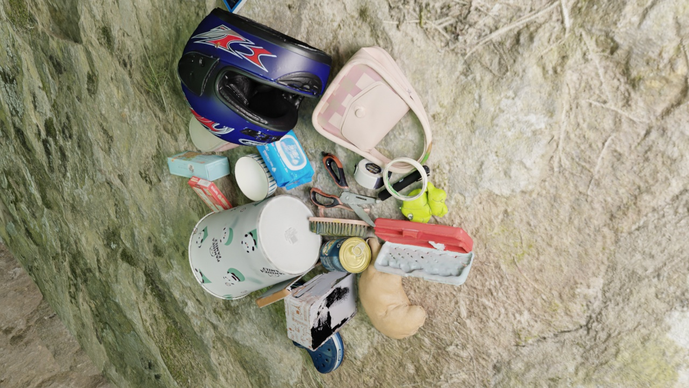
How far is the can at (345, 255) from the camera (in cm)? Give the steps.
Endpoints: (319, 255), (371, 255)
True size ≈ 11.4 cm
Size in the image = 371 - 319 = 52 px
Focal length ≈ 490 px
Depth = focal length · true size / size in the image = 490 · 11.4 / 52 = 107.4 cm
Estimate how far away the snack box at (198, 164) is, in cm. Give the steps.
Endpoints: (167, 162), (230, 170)
True size ≈ 17.2 cm
Size in the image = √((230 - 167)² + (170 - 162)²) = 64 px
Depth = focal length · true size / size in the image = 490 · 17.2 / 64 = 131.7 cm
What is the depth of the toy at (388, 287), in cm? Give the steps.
Endpoints: (368, 240), (423, 324)
True size ≈ 22.0 cm
Size in the image = √((423 - 368)² + (324 - 240)²) = 100 px
Depth = focal length · true size / size in the image = 490 · 22.0 / 100 = 107.8 cm
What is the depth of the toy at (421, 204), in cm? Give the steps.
Endpoints: (408, 219), (445, 191)
True size ≈ 9.0 cm
Size in the image = √((445 - 408)² + (219 - 191)²) = 46 px
Depth = focal length · true size / size in the image = 490 · 9.0 / 46 = 95.9 cm
